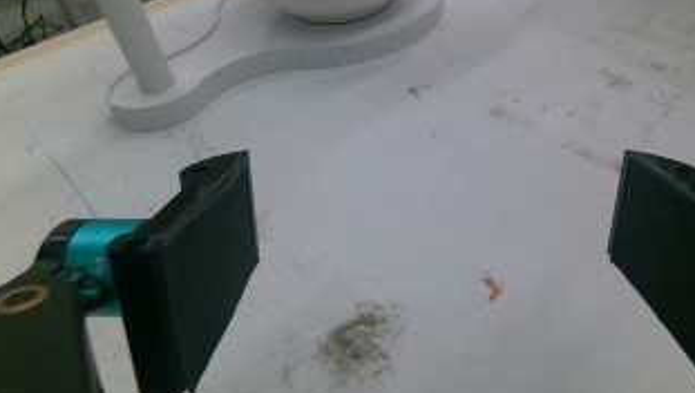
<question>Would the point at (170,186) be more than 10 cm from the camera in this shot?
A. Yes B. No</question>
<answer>A.</answer>
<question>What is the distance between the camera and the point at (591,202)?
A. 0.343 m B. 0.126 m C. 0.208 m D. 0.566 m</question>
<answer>C.</answer>
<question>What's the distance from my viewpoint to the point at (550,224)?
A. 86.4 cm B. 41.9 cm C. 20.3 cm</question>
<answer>C.</answer>
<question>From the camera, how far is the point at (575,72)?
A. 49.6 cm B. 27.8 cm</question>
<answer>B.</answer>
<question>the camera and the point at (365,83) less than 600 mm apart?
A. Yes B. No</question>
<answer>A.</answer>
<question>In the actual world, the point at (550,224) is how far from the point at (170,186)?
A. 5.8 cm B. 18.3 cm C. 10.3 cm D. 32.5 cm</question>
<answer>B.</answer>
